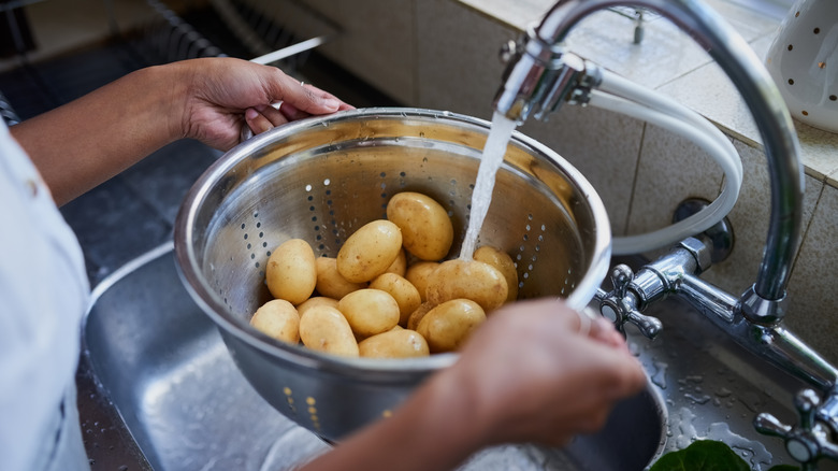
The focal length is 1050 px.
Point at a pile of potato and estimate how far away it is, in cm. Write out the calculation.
Pixel: (386, 288)
Edges: (257, 310), (515, 269)
Apparent span = sqrt((515 - 257)^2 + (310 - 269)^2) = 261 px
Real span ≈ 17.6 cm
Distance from the camera = focal length * real span / apparent span = 1050 * 17.6 / 261 = 70.8 cm
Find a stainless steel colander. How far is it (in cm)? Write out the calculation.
Pixel: (352, 196)
Edges: (185, 283), (588, 186)
Apparent span = sqrt((588 - 185)^2 + (283 - 186)^2) = 415 px
Real span ≈ 27.6 cm
Distance from the camera = focal length * real span / apparent span = 1050 * 27.6 / 415 = 69.8 cm
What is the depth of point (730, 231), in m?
0.794
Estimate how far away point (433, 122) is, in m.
0.710
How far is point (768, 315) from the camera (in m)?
0.661
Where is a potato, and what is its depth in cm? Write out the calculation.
Pixel: (467, 284)
Edges: (428, 280), (506, 287)
Apparent span = sqrt((506 - 428)^2 + (287 - 280)^2) = 78 px
Real span ≈ 5.1 cm
Distance from the camera = focal length * real span / apparent span = 1050 * 5.1 / 78 = 68.7 cm
